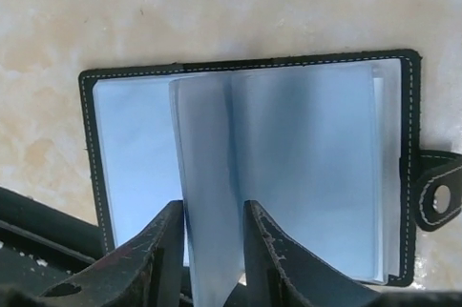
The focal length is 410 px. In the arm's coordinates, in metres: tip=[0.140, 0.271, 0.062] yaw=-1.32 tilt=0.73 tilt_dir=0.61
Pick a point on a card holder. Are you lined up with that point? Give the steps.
Card holder: pixel (430, 168)
Going straight down, the gripper lands at: (237, 185)
Offset right in the picture ≈ 0.077 m
Offset up in the picture ≈ 0.011 m
Picture right, in the arm's axes = (cos(yaw), sin(yaw)) = (cos(-1.32), sin(-1.32)) = (0.248, -0.969)
Picture up, in the arm's axes = (-sin(yaw), cos(yaw)) = (0.969, 0.248)
Move = offset right × picture right + offset up × picture up = 0.077 × (0.248, -0.969) + 0.011 × (0.969, 0.248) = (0.030, -0.072) m
Target = tip + move = (0.140, 0.271) + (0.030, -0.072) = (0.170, 0.199) m
Length of the move = √(0.030² + (-0.072)²) = 0.078 m
Lined up (within 0.02 m)? 0.078 ≥ 0.02, so no
